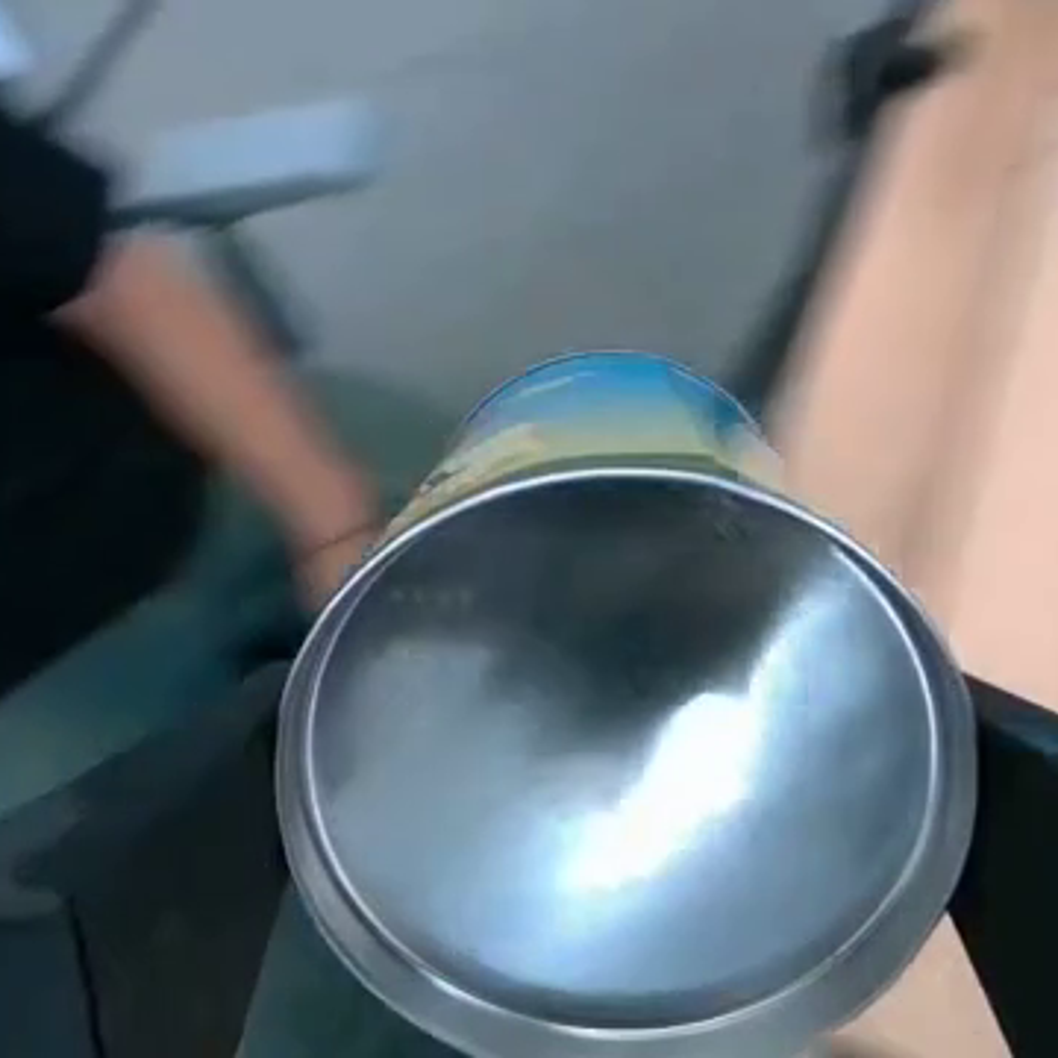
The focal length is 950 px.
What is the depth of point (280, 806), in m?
0.092
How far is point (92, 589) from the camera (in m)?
0.655
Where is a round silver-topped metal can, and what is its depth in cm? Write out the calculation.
Position in the image: (627, 736)
Endpoints: (368, 557), (906, 961)
Span in pixels = √((906 - 368)² + (961 - 557)²) = 673 px
True span ≈ 6.7 cm
Depth = focal length · true span / span in pixels = 950 · 6.7 / 673 = 9.5 cm
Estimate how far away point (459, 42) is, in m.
1.295
